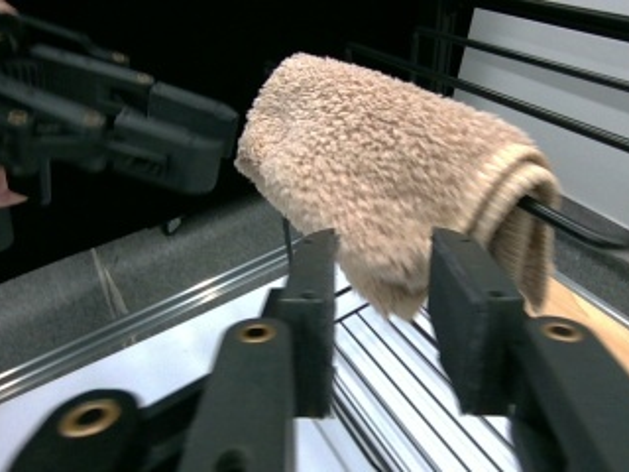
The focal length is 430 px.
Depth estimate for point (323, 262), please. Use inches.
It's 3.5 in away.
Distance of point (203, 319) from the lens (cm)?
It's about 44.2 cm away.
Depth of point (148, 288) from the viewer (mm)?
Estimated at 1389 mm.
